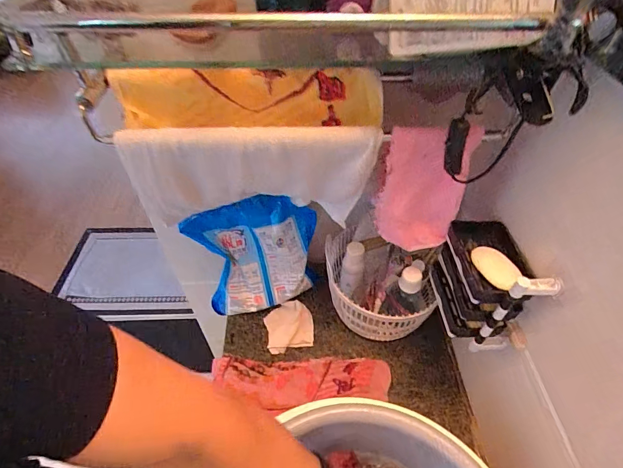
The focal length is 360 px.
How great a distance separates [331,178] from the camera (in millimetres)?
500

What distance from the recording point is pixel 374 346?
2.344 ft

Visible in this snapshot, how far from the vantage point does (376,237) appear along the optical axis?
0.700 metres

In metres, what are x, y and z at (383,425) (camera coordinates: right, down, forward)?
(0.090, 0.238, 0.450)

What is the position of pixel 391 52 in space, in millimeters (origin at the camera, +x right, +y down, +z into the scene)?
(77, -176, 349)

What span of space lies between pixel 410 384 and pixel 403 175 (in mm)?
403

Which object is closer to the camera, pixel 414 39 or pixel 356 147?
pixel 414 39

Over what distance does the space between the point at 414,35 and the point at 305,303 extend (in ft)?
1.799

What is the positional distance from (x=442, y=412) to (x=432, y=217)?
14.34 inches

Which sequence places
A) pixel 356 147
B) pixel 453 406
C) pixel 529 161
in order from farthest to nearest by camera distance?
pixel 453 406
pixel 529 161
pixel 356 147

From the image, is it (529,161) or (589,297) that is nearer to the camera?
(529,161)

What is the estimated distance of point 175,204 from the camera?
1.766 feet

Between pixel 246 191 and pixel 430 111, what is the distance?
289 mm

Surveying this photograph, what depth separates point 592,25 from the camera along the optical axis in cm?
32.4

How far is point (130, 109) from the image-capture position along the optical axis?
0.462 meters

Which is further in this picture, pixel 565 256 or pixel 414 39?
pixel 565 256

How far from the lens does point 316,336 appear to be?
728 millimetres

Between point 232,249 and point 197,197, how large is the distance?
0.637 ft

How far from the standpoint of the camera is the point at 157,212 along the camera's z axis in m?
0.552

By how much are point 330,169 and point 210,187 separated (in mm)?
171

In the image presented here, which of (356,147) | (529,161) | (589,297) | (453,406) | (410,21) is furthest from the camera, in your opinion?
(453,406)

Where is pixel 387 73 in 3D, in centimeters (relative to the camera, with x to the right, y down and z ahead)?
(9.5, -20.1, 45.5)

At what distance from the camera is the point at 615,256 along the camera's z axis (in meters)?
0.520
